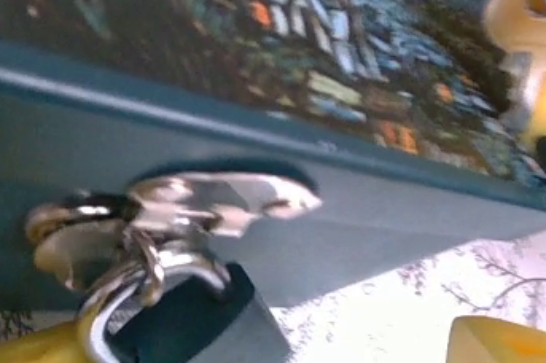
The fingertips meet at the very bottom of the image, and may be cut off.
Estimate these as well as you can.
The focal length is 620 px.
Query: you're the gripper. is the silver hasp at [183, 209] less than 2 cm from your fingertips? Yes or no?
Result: no
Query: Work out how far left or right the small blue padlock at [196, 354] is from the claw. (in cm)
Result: left: 1.1 cm
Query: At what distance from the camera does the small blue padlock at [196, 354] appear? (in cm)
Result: 8.1 cm
